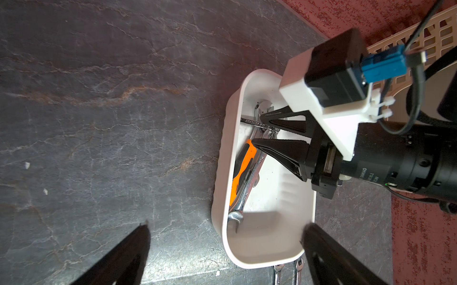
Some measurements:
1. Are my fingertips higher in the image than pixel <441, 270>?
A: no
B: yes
B
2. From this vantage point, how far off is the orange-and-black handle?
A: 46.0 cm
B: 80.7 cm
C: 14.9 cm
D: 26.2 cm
D
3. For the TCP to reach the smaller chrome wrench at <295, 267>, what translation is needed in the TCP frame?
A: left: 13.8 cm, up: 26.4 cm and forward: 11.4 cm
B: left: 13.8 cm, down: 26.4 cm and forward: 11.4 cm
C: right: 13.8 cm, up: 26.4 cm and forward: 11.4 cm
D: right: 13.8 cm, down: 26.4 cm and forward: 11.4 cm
D
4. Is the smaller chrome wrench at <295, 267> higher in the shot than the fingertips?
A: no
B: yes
A
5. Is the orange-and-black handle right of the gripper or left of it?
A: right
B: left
A
